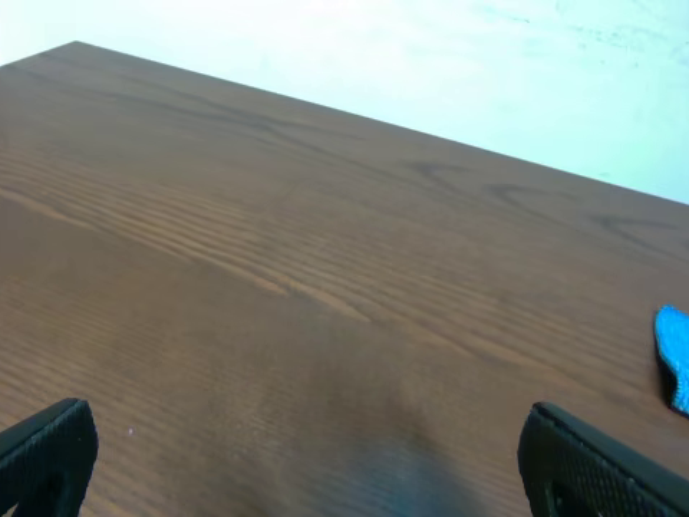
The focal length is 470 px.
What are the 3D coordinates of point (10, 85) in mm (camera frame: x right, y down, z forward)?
(-385, -200, 503)

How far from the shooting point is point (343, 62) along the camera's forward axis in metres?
0.603

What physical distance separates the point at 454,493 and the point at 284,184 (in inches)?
11.87

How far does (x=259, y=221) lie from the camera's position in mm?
395

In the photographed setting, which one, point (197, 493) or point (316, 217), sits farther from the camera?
point (316, 217)

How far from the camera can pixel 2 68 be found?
1.745 feet

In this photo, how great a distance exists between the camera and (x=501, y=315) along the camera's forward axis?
365 mm

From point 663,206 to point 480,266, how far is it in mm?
311

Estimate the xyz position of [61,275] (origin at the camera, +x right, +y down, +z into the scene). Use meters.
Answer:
(-0.196, 0.011, 0.305)

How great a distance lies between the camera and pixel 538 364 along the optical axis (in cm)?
33.3

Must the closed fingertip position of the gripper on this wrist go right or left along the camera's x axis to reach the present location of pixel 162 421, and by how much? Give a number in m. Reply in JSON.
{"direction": "left", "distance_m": 0.089}

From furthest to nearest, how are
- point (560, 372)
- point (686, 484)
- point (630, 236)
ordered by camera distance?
point (630, 236) → point (560, 372) → point (686, 484)

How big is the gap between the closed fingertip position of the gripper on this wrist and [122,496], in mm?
170

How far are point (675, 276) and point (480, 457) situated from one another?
0.311m

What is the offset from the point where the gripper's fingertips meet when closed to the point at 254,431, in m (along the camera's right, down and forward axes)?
(-0.040, 0.060, 0.156)

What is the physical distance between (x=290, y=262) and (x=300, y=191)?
10.5cm

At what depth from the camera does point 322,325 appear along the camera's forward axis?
320mm

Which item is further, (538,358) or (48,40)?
(48,40)

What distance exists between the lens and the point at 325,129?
0.560m

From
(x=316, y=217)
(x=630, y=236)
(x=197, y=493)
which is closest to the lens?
(x=197, y=493)

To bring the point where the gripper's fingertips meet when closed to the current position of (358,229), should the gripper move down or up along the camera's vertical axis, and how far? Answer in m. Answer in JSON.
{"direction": "up", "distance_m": 0.060}

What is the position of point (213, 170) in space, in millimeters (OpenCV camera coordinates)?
(-128, -86, 444)

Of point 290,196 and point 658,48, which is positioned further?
point 658,48

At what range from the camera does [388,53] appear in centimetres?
58.7

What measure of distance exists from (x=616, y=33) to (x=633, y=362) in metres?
0.375

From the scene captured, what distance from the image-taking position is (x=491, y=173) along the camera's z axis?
551 millimetres
